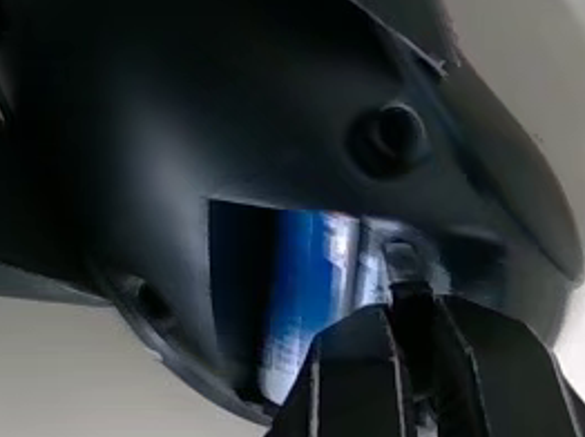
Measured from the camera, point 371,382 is eight centimetres away.
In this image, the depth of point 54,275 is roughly twelve centimetres.
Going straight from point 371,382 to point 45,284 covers five centimetres.
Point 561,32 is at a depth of twelve centimetres.
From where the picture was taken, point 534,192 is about eleven centimetres away.
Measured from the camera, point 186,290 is eleven centimetres away.
